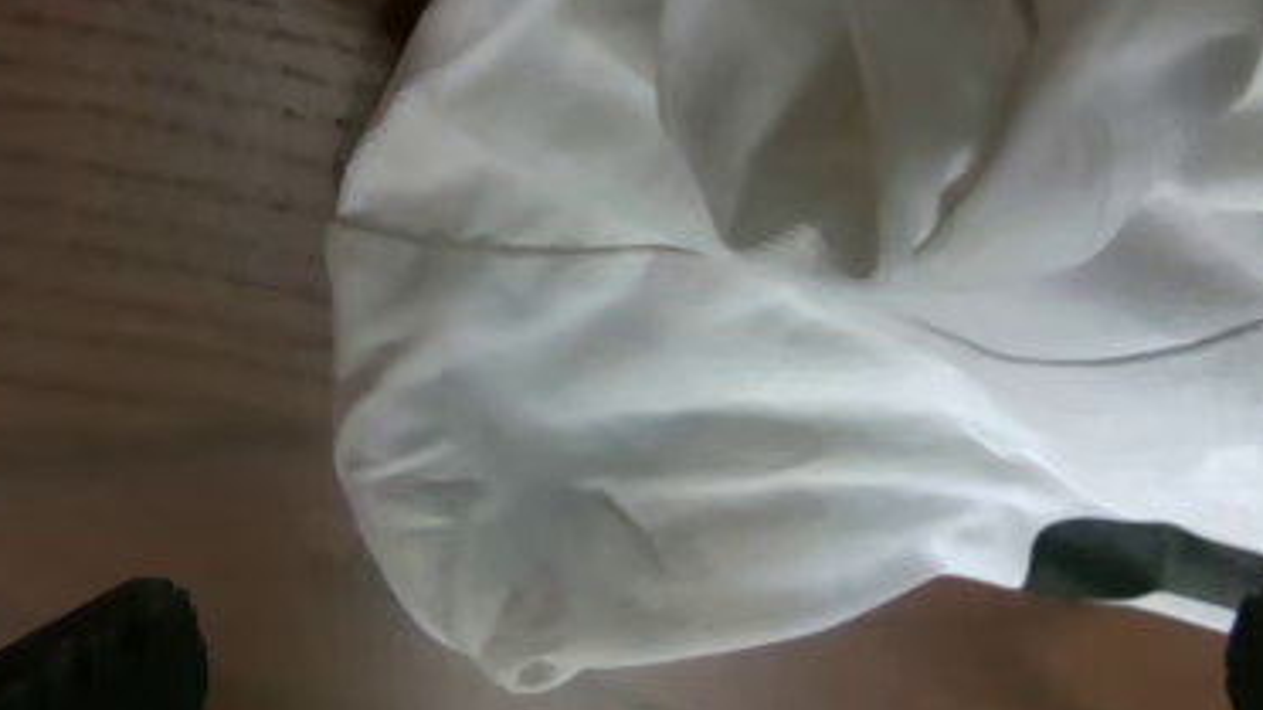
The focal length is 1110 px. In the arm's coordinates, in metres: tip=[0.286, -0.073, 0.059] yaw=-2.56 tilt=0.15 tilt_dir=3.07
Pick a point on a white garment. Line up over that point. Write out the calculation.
White garment: at (1094, 107)
Spot straight below the gripper: (675, 375)
Gap right in the image ≈ 0.027 m
Gap up in the image ≈ 0.047 m
Image right, in the arm's axes = (cos(yaw), sin(yaw)) = (cos(-2.56), sin(-2.56)) = (-0.836, -0.549)
Image up, in the arm's axes = (-sin(yaw), cos(yaw)) = (0.549, -0.836)
Move = gap right × image right + gap up × image up = 0.027 × (-0.836, -0.549) + 0.047 × (0.549, -0.836) = (0.003, -0.054) m
Target = tip + move = (0.286, -0.073) + (0.003, -0.054) = (0.289, -0.127) m
Length of the move = √(0.003² + (-0.054)²) = 0.054 m
Already lined up (within 0.02 m)? 0.054 ≥ 0.02, so no
